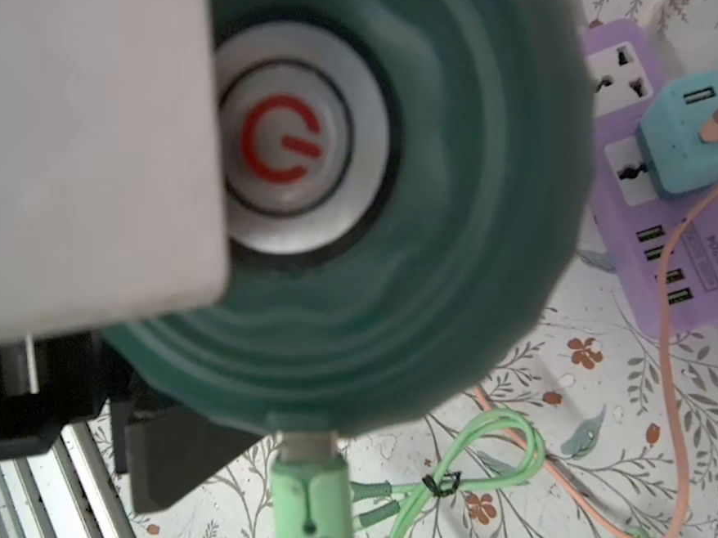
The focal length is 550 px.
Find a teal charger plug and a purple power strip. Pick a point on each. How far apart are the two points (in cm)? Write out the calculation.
Teal charger plug: pixel (696, 141), depth: about 23.6 cm
Purple power strip: pixel (712, 288), depth: about 26.2 cm
Offset in the image plane: about 6.5 cm
Depth offset = 26.2 - 23.6 = 2.6 cm
Total distance = sqrt(offset in the image plane^2 + depth offset^2) = sqrt(6.5^2 + 2.6^2) = 7.0 cm
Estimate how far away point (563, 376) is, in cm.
29.8
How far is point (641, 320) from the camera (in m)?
0.29
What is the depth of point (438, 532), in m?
0.30
